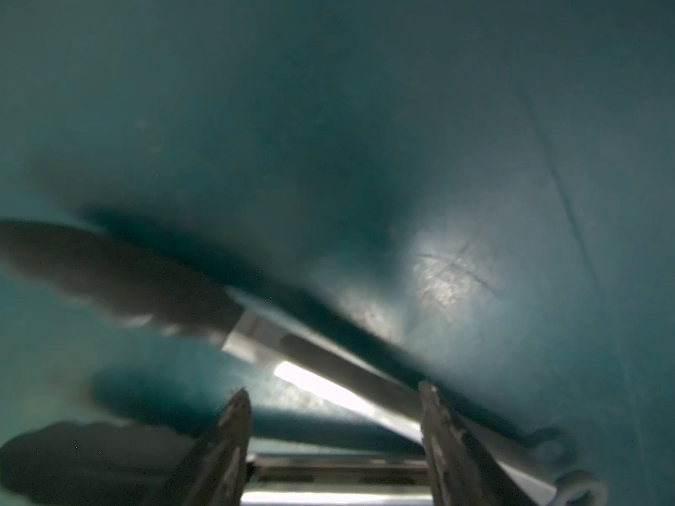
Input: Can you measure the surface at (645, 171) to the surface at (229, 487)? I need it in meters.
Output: 0.162 meters
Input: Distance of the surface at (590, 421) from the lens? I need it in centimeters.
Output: 13.0 centimeters
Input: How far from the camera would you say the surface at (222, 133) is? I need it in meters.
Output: 0.107 meters
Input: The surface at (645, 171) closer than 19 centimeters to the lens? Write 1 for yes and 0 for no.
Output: 1
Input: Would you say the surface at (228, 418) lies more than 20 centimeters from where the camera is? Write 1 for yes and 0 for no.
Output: 0
